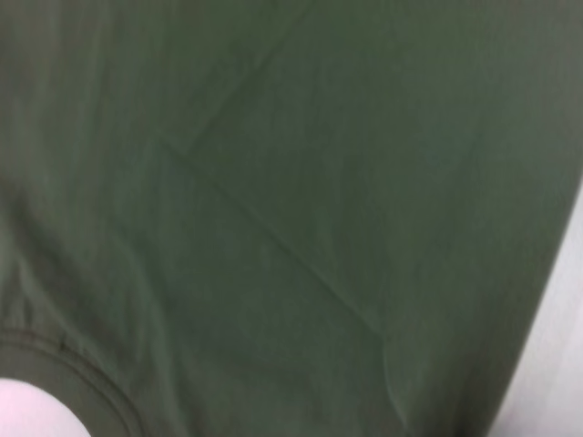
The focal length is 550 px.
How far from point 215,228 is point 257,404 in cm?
7.9

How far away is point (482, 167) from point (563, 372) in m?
0.077

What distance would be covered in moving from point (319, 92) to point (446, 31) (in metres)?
0.056

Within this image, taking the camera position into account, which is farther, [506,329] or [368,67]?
[368,67]

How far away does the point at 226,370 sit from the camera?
24.4 cm

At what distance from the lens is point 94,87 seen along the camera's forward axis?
0.290 metres

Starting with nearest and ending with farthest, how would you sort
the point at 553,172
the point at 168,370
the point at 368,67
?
1. the point at 553,172
2. the point at 368,67
3. the point at 168,370

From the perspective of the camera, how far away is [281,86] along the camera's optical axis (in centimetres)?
24.3

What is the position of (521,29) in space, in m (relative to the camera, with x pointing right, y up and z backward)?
(0.081, 0.069, -0.202)

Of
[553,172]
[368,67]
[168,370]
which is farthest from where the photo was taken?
[168,370]

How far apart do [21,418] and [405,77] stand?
0.260m

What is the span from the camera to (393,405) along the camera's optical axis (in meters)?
0.213

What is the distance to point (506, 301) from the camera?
0.653 ft

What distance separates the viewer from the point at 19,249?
0.301m

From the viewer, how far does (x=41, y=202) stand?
299mm

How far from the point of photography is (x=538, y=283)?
0.195m

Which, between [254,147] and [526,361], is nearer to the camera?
[526,361]

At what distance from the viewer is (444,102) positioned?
0.212 meters

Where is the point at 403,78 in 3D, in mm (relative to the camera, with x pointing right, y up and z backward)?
(42, 56, -220)

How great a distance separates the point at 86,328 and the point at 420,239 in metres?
0.173

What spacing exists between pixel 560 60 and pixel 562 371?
0.108 meters

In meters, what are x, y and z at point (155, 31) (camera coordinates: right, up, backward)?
(-0.070, 0.094, -0.275)

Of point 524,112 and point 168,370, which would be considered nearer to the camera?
point 524,112
